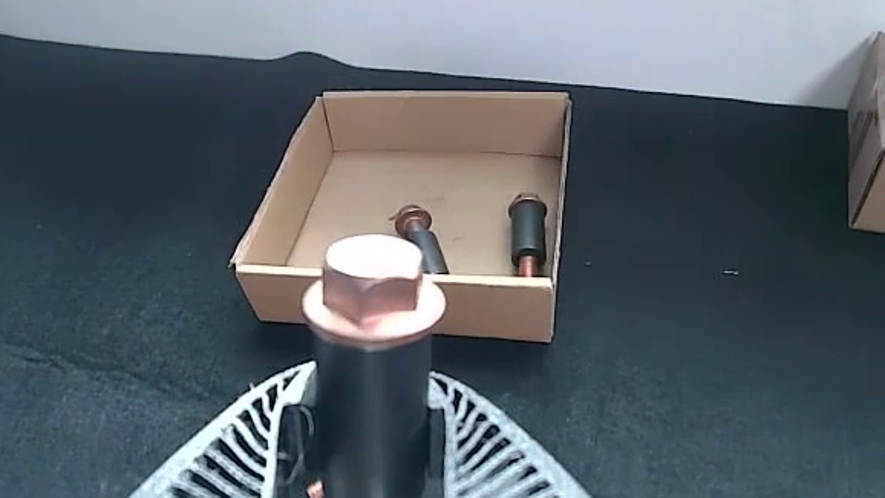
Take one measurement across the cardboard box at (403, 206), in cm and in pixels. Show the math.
Actual size ~ 16.9 cm
Edges: (265, 196), (560, 218)
Size in pixels = sqrt((560 - 265)**2 + (218 - 196)**2) = 296 px
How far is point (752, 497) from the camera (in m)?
0.276
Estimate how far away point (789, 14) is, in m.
0.407
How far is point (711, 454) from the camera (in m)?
0.291
